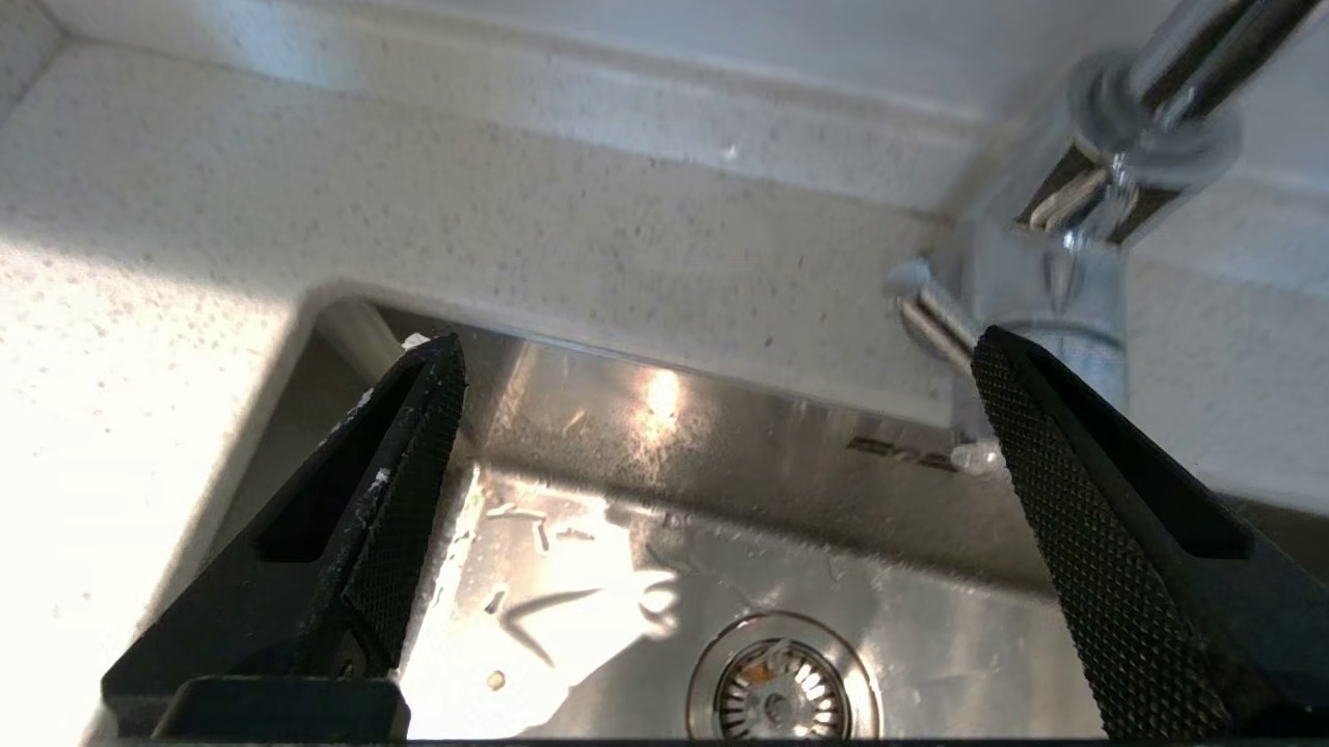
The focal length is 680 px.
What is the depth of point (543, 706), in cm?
42.8
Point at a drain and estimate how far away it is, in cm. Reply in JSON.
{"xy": [782, 688], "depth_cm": 44.1}
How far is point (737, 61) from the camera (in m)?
0.283
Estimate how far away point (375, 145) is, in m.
0.326
